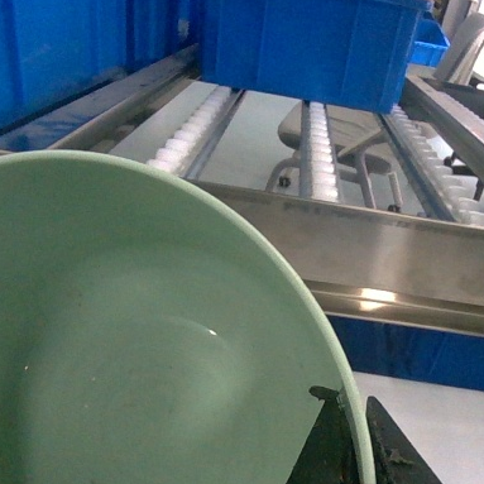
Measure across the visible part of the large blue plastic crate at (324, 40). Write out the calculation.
Physical span ≈ 32.2 cm
Edge pixels: (205, 21), (408, 55)
Span in pixels = √((408 - 205)² + (55 - 21)²) = 206 px
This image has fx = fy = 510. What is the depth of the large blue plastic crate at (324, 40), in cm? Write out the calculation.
Depth = focal length × physical span / span in pixels = 510 × 32.2 / 206 = 79.7 cm
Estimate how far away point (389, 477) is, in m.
0.075
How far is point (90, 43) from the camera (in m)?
0.603
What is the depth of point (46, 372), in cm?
13.3
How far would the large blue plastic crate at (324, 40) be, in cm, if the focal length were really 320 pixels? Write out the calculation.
Depth = focal length × physical span / span in pixels = 320 × 32.2 / 206 = 50.0 cm
